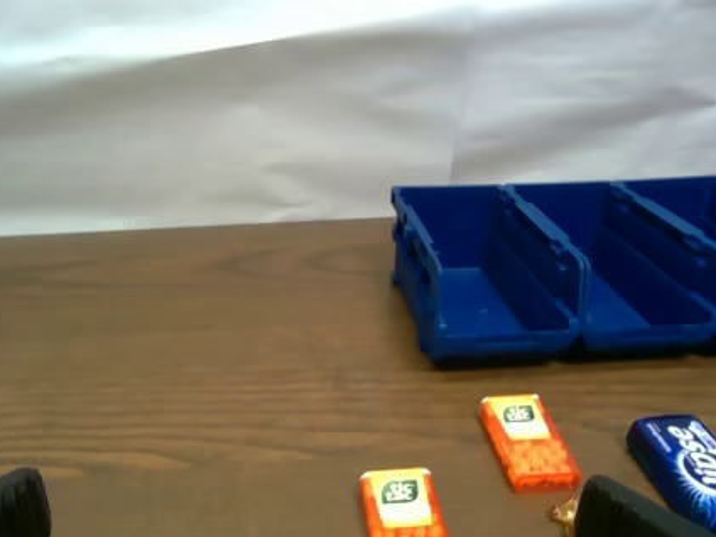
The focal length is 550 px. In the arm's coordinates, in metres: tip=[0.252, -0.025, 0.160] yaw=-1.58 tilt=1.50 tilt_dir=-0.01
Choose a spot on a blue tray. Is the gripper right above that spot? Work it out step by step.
Blue tray: at (644, 264)
Going straight down, the gripper lands: below the picture
Error right in the picture ≈ 0.251 m
Error up in the picture ≈ 0.341 m
Picture right, in the arm's axes = (cos(yaw), sin(yaw)) = (cos(-1.58), sin(-1.58)) = (-0.009, -1.000)
Picture up, in the arm's axes = (-sin(yaw), cos(yaw)) = (1.000, -0.009)
Move = error right * picture right + error up * picture up = 0.251 * (-0.009, -1.000) + 0.341 * (1.000, -0.009) = (0.339, -0.254) m
Target = tip + move = (0.252, -0.025) + (0.339, -0.254) = (0.591, -0.279) m
Distance to move = sqrt(0.339^2 + (-0.254)^2) = 0.424 m
Lined up (within 0.02 m)? 0.424 >= 0.02, so no
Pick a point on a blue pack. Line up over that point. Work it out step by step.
Blue pack: at (708, 488)
Going straight down, the gripper lands: below the picture
Error right in the picture ≈ 0.195 m
Error up in the picture ≈ 0.136 m
Picture right, in the arm's axes = (cos(yaw), sin(yaw)) = (cos(-1.58), sin(-1.58)) = (-0.009, -1.000)
Picture up, in the arm's axes = (-sin(yaw), cos(yaw)) = (1.000, -0.009)
Move = error right * picture right + error up * picture up = 0.195 * (-0.009, -1.000) + 0.136 * (1.000, -0.009) = (0.134, -0.196) m
Target = tip + move = (0.252, -0.025) + (0.134, -0.196) = (0.386, -0.221) m
Distance to move = sqrt(0.134^2 + (-0.196)^2) = 0.237 m
Lined up before the move (within 0.02 m)? 0.237 >= 0.02, so no
